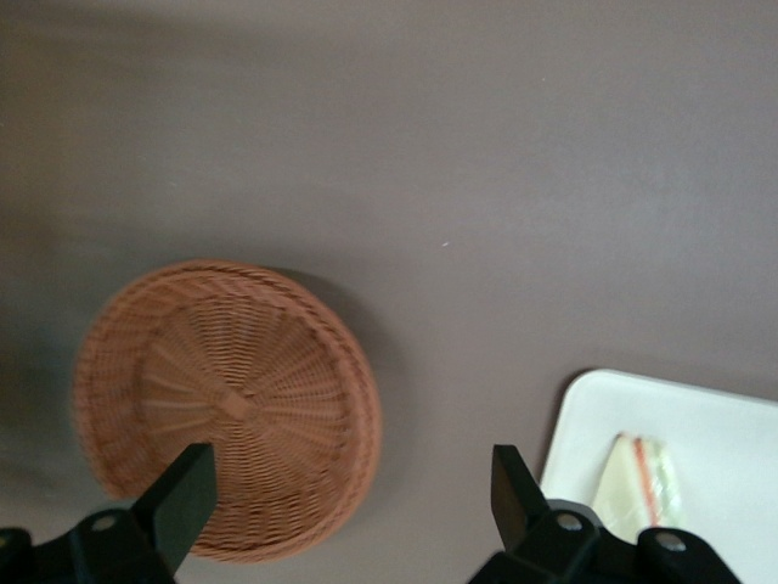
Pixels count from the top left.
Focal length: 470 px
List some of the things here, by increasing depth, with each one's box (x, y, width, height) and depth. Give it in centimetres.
1. white tray: [541, 370, 237, 214]; 44.4 cm
2. wrapped sandwich: [592, 433, 92, 110]; 45.6 cm
3. brown wicker basket: [74, 260, 306, 302]; 45.9 cm

